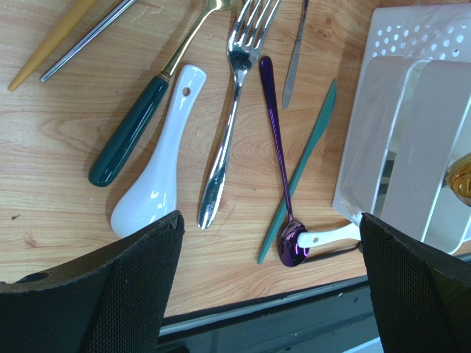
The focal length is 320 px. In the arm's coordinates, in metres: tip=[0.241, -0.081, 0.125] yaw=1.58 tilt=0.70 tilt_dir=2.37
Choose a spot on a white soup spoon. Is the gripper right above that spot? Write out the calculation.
White soup spoon: pixel (157, 162)
Spot straight below the gripper: (192, 150)
Offset right in the image: about -0.029 m
Offset up in the image: about 0.000 m
Image right, in the arm's axes = (cos(yaw), sin(yaw)) = (cos(1.58), sin(1.58)) = (-0.009, 1.000)
Image up, in the arm's axes = (-sin(yaw), cos(yaw)) = (-1.000, -0.009)
Move = offset right * image right + offset up * image up = -0.029 * (-0.009, 1.000) + 0.000 * (-1.000, -0.009) = (0.000, -0.029) m
Goal = tip + move = (0.241, -0.081) + (0.000, -0.029) = (0.241, -0.110) m
Length of the move = sqrt(0.000^2 + (-0.029)^2) = 0.029 m
Lined up (within 0.02 m)? 0.029 >= 0.02, so no
